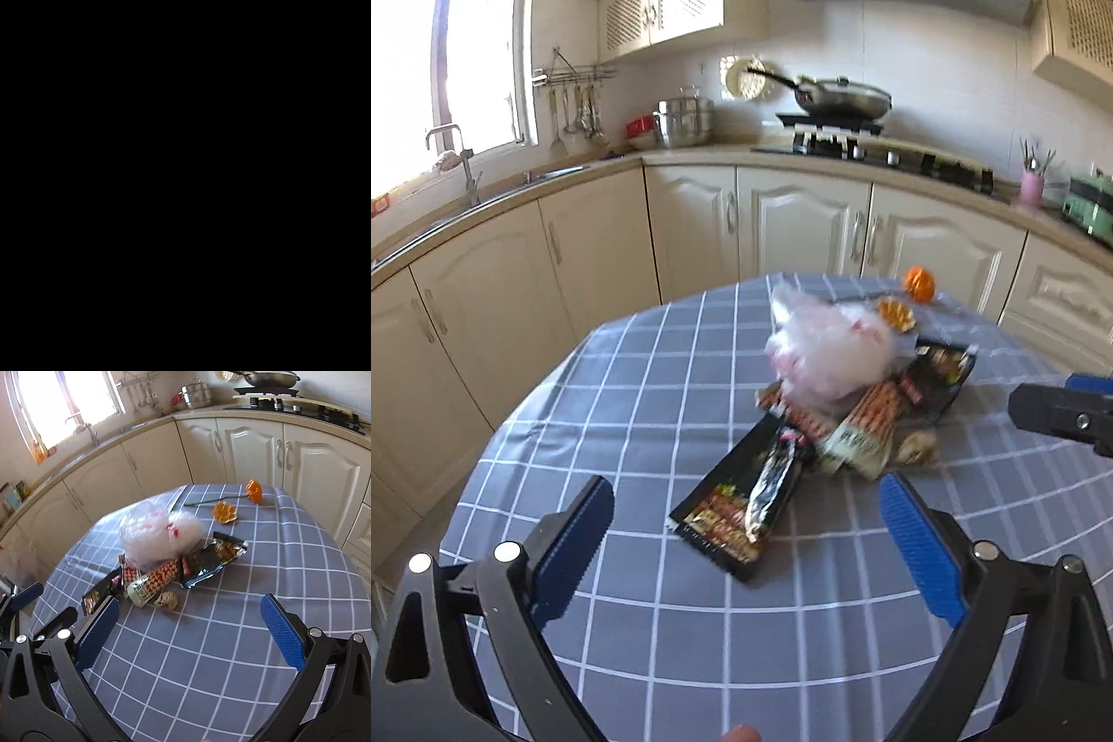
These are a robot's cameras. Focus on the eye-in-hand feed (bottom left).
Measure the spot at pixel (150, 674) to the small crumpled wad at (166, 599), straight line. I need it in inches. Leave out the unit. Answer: 3.5
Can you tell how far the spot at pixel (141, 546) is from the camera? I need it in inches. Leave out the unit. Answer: 8.6
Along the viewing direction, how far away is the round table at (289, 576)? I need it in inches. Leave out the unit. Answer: 7.0
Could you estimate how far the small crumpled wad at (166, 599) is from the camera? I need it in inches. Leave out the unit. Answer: 7.6
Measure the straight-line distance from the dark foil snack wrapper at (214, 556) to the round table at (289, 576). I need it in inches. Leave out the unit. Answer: 3.7
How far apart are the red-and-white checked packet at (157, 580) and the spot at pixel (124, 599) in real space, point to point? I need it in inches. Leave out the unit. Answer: 2.2
